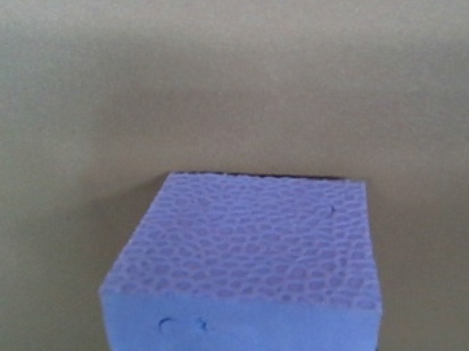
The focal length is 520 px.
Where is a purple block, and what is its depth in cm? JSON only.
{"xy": [241, 292], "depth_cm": 10.2}
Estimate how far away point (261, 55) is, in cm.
15.5
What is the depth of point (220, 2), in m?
0.147
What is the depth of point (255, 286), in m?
0.104
